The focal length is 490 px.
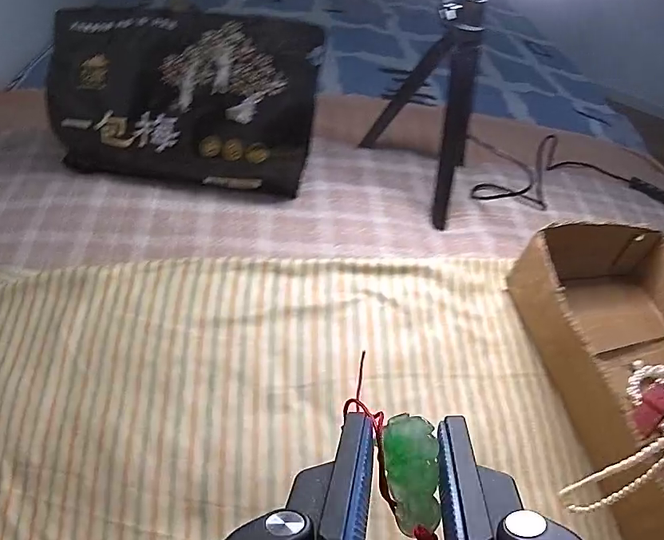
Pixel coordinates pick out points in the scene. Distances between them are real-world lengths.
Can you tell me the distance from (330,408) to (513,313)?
0.169 metres

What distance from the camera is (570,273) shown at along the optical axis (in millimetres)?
393

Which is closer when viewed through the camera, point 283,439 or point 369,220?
point 283,439

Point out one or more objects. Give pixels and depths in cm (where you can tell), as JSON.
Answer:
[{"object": "carved green jade pendant", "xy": [413, 470], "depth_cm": 11.1}, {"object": "yellow striped bedspread", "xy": [81, 408], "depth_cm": 26.4}, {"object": "open brown cardboard box", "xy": [564, 304]}]

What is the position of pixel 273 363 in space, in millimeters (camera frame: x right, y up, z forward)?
(-38, -58, 309)

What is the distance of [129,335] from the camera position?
0.303m

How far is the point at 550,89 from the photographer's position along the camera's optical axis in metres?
0.776

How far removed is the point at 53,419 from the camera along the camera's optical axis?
0.835 ft

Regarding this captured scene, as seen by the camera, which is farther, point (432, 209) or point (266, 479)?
point (432, 209)

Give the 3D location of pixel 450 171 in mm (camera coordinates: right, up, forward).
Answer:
(103, 88, 421)

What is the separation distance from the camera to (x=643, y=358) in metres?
0.350

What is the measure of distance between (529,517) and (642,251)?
412 mm

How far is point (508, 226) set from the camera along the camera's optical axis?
0.447 metres

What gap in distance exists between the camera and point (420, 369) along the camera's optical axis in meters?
0.321

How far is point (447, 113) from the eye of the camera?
1.306 ft

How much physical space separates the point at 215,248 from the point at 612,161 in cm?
54.2

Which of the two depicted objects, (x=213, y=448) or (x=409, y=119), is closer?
(x=213, y=448)

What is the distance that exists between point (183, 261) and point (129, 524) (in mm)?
189
